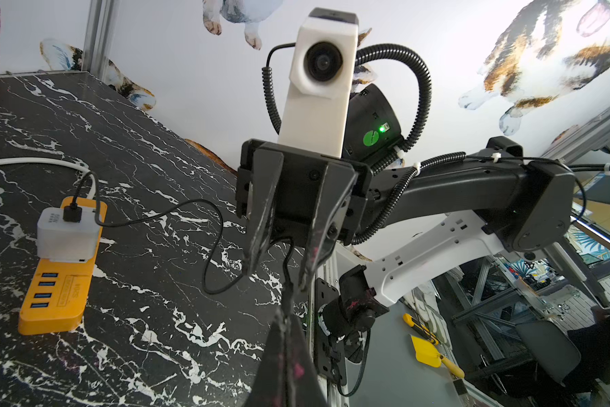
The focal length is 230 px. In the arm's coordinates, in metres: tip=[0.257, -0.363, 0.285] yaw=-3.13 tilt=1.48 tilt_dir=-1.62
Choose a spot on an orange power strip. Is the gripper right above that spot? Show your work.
Orange power strip: at (53, 307)
Where the gripper would land: below the image
Offset right in the image ≈ -0.128 m
Offset up in the image ≈ 0.086 m
Image right, in the arm's axes = (cos(yaw), sin(yaw)) = (cos(-3.13), sin(-3.13)) = (-1.000, -0.012)
Image up, in the arm's axes = (-sin(yaw), cos(yaw)) = (0.012, -1.000)
Move = offset right · image right + offset up · image up = -0.128 · (-1.000, -0.012) + 0.086 · (0.012, -1.000) = (0.129, -0.084) m
Goal = tip + move = (0.257, -0.363) + (0.129, -0.084) = (0.386, -0.447) m
Length of the move = √(0.129² + (-0.084)²) = 0.154 m
Lined up (within 0.02 m)? 0.154 ≥ 0.02, so no
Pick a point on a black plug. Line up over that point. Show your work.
Black plug: at (70, 209)
Where the gripper would land: below the image
Offset right in the image ≈ -0.161 m
Offset up in the image ≈ 0.146 m
Image right, in the arm's axes = (cos(yaw), sin(yaw)) = (cos(-3.13), sin(-3.13)) = (-1.000, -0.012)
Image up, in the arm's axes = (-sin(yaw), cos(yaw)) = (0.012, -1.000)
Move = offset right · image right + offset up · image up = -0.161 · (-1.000, -0.012) + 0.146 · (0.012, -1.000) = (0.163, -0.144) m
Goal = tip + move = (0.257, -0.363) + (0.163, -0.144) = (0.420, -0.507) m
Length of the move = √(0.163² + (-0.144)²) = 0.217 m
Lined up before the move (within 0.02 m)? 0.217 ≥ 0.02, so no
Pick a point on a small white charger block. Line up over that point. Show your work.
Small white charger block: at (66, 243)
Where the gripper would land: below the image
Offset right in the image ≈ -0.152 m
Offset up in the image ≈ 0.134 m
Image right, in the arm's axes = (cos(yaw), sin(yaw)) = (cos(-3.13), sin(-3.13)) = (-1.000, -0.012)
Image up, in the arm's axes = (-sin(yaw), cos(yaw)) = (0.012, -1.000)
Move = offset right · image right + offset up · image up = -0.152 · (-1.000, -0.012) + 0.134 · (0.012, -1.000) = (0.154, -0.132) m
Goal = tip + move = (0.257, -0.363) + (0.154, -0.132) = (0.411, -0.495) m
Length of the move = √(0.154² + (-0.132)²) = 0.203 m
Lined up before the move (within 0.02 m)? 0.203 ≥ 0.02, so no
